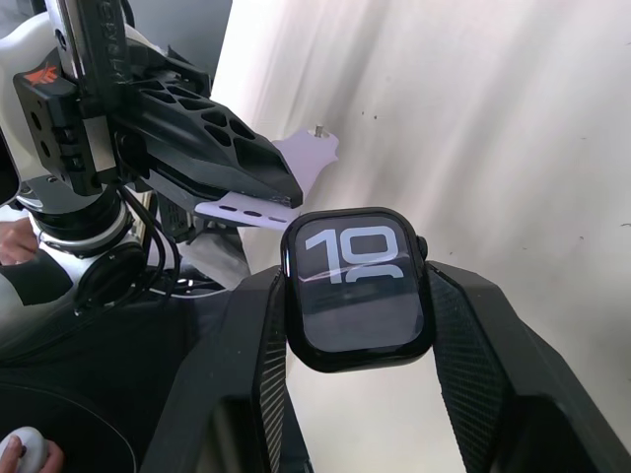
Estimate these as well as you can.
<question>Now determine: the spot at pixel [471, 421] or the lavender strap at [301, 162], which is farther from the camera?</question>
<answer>The lavender strap at [301, 162] is the more distant one.</answer>
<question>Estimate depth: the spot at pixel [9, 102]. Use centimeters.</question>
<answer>About 13.5 centimeters.</answer>
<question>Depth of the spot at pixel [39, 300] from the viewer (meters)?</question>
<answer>About 0.303 meters from the camera.</answer>
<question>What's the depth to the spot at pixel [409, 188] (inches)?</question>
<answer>Around 7.2 inches.</answer>
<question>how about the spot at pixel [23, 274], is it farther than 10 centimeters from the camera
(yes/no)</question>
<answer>Yes.</answer>
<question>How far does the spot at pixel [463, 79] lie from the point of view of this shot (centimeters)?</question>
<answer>It's roughly 16.0 centimeters from the lens.</answer>
